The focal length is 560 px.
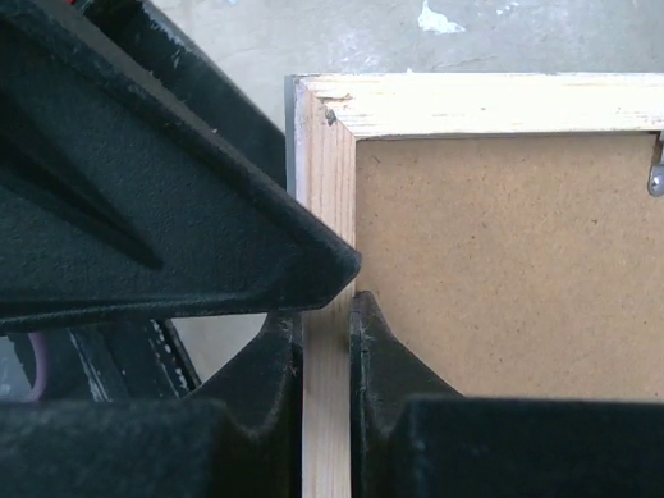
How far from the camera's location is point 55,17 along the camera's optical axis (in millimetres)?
74

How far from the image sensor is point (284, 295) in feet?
0.341

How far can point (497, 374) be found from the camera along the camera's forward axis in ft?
0.530

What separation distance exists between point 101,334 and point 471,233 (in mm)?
321

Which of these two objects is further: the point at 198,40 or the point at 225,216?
the point at 198,40

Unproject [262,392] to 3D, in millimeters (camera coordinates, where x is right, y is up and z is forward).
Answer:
(-10, -20, 79)

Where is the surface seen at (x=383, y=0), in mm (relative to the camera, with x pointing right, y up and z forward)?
(32, 158, 351)

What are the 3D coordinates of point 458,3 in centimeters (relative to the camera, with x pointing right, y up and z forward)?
(7.9, 15.3, 34.2)

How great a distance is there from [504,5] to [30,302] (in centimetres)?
32.8

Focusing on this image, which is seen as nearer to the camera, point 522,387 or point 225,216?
point 225,216

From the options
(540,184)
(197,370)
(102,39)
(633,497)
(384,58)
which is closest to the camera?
(633,497)

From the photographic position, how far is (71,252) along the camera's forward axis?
9.6 centimetres

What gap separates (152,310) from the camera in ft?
0.330

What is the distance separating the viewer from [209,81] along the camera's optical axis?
0.180 meters

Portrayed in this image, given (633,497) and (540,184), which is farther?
(540,184)

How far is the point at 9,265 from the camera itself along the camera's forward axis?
0.095 metres

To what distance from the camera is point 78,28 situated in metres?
0.078

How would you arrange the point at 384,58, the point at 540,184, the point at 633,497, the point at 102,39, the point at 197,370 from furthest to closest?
the point at 197,370, the point at 384,58, the point at 540,184, the point at 102,39, the point at 633,497

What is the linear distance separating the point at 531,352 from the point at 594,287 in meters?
0.026

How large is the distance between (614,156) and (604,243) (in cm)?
2.5

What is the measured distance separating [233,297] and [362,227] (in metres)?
0.054

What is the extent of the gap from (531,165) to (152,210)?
0.339 feet

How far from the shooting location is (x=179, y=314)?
102mm
